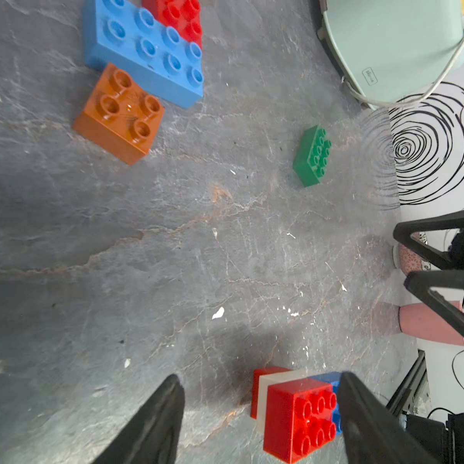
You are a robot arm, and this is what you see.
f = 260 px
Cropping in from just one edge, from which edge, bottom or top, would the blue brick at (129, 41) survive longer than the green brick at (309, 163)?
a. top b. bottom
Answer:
b
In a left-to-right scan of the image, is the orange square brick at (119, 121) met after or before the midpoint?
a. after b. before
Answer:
b
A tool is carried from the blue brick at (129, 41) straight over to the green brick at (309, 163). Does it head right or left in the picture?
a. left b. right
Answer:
b
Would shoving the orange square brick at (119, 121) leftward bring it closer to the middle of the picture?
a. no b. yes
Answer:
a
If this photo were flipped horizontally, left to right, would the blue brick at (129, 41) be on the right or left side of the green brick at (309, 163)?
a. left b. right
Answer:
b
